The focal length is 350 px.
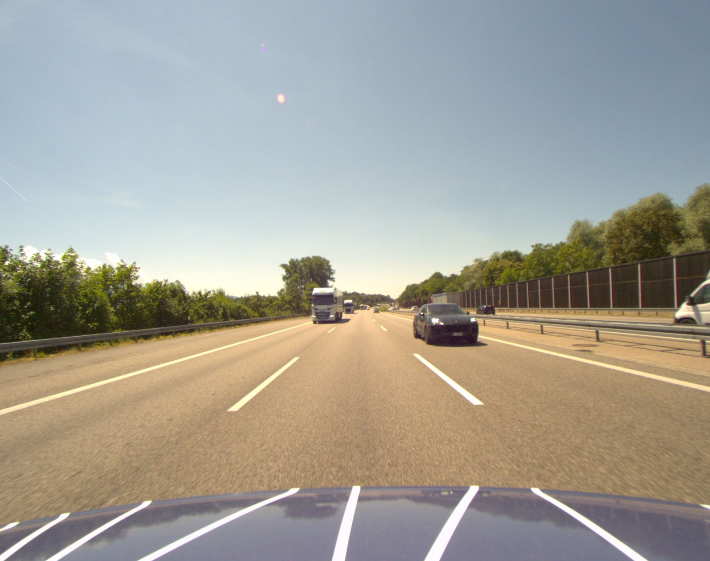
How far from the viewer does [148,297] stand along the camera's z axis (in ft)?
90.5

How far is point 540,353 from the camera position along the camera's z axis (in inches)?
437

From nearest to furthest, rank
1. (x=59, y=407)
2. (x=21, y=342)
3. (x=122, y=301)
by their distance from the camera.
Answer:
(x=59, y=407) → (x=21, y=342) → (x=122, y=301)

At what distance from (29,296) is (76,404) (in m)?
15.0

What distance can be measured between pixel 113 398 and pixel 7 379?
5421mm

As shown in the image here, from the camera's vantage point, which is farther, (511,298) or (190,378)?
(511,298)

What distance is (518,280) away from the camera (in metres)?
71.1

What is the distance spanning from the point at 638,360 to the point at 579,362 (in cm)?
148

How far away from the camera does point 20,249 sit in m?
17.5

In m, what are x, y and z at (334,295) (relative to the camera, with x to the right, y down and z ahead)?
(-2.19, 1.79, 38.14)

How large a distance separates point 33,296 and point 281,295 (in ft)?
188

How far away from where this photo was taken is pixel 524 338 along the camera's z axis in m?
15.8

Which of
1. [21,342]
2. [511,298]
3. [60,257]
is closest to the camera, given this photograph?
[21,342]

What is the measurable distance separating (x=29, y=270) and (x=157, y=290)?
482 inches

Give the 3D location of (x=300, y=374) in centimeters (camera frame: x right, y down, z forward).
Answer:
(-137, 242, 869)

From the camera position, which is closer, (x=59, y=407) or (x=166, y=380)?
(x=59, y=407)

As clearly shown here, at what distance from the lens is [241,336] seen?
74.7 feet

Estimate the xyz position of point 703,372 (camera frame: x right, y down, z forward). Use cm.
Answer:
(771, 206, 750)

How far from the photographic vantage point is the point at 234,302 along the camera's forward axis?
4937cm

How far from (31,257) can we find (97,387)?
13708 millimetres

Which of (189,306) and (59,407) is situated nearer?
(59,407)

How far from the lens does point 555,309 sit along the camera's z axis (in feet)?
168

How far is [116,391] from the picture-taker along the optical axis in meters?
7.45
